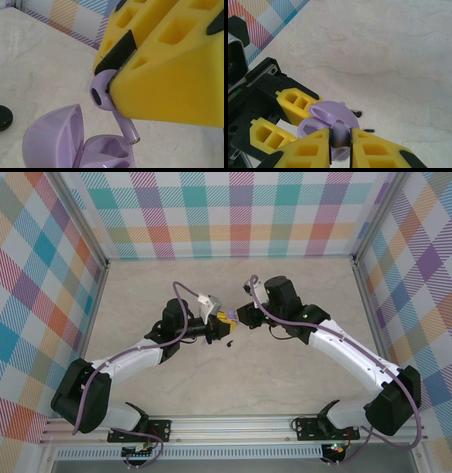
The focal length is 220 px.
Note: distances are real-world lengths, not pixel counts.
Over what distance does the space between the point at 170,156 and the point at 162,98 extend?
383 mm

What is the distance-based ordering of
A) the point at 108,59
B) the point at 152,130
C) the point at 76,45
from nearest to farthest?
1. the point at 108,59
2. the point at 152,130
3. the point at 76,45

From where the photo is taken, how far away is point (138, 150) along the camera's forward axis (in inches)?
15.73

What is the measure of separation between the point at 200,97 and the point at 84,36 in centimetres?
71.5

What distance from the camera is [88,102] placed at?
460 millimetres

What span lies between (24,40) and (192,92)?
0.57 m

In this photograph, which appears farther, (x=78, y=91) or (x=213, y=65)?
(x=78, y=91)

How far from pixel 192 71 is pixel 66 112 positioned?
0.04 meters

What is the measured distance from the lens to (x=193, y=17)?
0.217 ft

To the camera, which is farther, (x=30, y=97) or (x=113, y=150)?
(x=30, y=97)

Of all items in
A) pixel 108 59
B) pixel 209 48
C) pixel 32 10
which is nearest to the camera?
pixel 209 48

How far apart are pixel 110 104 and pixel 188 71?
1.18 inches

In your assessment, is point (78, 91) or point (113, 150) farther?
point (78, 91)

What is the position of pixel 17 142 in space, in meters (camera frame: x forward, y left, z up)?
(0.324, 0.143, -0.089)

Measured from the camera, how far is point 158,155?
40.7cm

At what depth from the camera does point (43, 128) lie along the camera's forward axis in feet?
0.22

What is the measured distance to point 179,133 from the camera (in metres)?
0.49

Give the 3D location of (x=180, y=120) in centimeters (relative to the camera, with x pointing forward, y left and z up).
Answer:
(7.4, -2.3, -1.2)

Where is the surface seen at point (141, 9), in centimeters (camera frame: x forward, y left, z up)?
(9.0, -1.1, 2.9)

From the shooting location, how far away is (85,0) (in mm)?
702

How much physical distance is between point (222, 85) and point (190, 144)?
446 mm

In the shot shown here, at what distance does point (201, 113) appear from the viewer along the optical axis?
0.229 ft

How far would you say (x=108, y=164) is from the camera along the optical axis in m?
0.07
